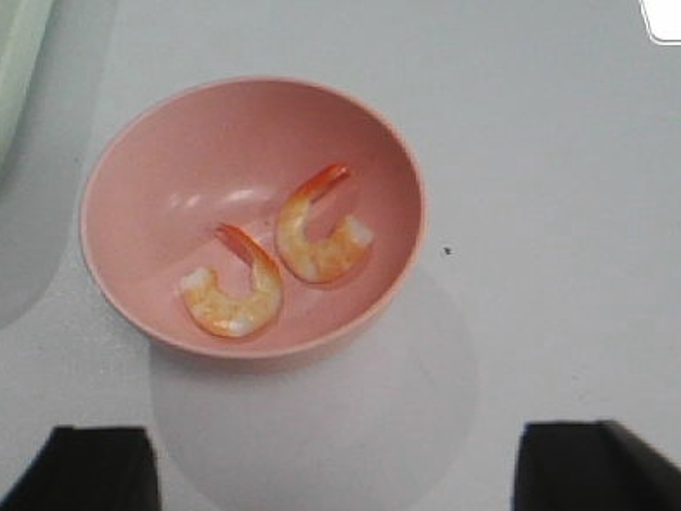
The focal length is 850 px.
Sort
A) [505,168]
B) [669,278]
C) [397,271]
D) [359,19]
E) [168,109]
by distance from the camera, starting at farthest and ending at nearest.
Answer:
1. [359,19]
2. [505,168]
3. [669,278]
4. [168,109]
5. [397,271]

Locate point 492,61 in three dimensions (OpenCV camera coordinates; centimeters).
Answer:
(8.1, -10.3, 45.6)

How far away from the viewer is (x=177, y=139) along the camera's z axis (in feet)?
1.193

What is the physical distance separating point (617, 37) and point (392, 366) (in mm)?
234

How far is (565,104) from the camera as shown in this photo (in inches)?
17.30

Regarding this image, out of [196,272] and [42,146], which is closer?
[196,272]

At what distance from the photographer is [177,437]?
1.122ft

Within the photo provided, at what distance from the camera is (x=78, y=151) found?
1.379ft

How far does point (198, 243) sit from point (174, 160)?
38 millimetres

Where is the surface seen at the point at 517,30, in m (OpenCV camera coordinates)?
(0.096, -0.123, 0.469)

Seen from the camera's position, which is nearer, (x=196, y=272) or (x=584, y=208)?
(x=196, y=272)

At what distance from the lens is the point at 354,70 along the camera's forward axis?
0.452m

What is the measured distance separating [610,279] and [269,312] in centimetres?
15.2

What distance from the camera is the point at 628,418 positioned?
0.348 m

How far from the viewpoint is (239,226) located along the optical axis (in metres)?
0.383

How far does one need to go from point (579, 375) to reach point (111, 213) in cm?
20.3

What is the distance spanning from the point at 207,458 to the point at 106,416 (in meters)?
0.046

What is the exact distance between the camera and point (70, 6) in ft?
1.563

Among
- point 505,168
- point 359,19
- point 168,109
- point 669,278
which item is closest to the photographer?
point 168,109

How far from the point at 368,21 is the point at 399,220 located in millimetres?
167

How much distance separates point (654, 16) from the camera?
0.475 m

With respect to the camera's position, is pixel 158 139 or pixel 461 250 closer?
pixel 158 139

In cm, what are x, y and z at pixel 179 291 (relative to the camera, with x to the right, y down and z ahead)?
(-6.9, 1.5, 36.1)
